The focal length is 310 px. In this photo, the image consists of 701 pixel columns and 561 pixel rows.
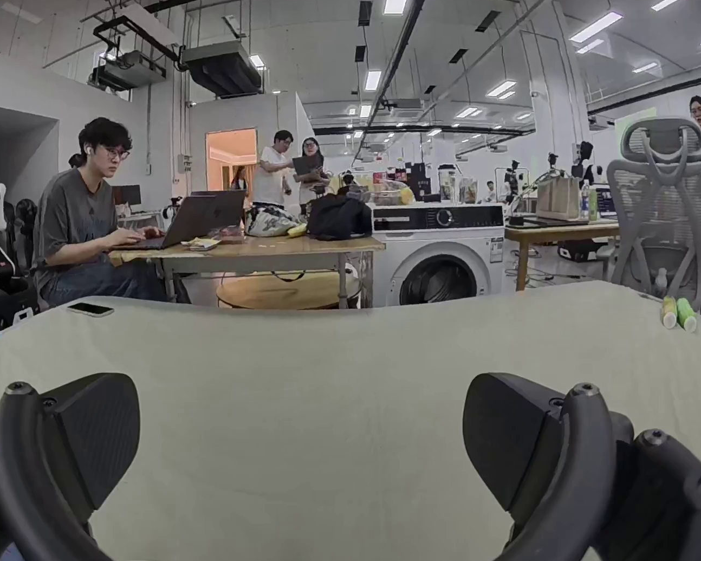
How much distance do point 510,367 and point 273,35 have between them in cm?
790.7

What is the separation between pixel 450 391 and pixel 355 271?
2.692 ft

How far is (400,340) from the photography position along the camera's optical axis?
70.1cm

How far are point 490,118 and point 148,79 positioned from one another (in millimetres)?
8405

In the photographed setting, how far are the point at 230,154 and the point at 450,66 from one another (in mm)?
6634

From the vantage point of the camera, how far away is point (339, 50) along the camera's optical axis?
6365 millimetres

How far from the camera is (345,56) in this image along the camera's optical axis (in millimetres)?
6526

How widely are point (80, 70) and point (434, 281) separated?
21.709 feet

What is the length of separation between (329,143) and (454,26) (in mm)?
4558

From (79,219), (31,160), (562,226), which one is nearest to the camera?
(79,219)

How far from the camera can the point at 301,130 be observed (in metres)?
5.937

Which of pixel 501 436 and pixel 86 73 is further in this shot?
pixel 86 73

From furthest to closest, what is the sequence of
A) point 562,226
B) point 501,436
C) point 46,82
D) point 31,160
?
point 31,160 > point 46,82 > point 562,226 > point 501,436

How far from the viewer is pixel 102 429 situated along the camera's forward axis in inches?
2.53

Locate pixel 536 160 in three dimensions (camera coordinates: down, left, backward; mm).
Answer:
(-2361, -4142, -5645)

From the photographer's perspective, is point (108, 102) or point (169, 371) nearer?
point (169, 371)

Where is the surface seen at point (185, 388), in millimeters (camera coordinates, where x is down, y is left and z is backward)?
(199, 274, -467)

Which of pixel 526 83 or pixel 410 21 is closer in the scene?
pixel 410 21

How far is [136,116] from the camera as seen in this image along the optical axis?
4.337m

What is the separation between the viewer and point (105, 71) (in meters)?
3.174

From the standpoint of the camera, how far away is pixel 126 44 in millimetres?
3139

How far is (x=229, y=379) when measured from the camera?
520 millimetres

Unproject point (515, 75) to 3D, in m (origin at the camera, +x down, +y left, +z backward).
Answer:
(-4.534, -4.164, -5.592)
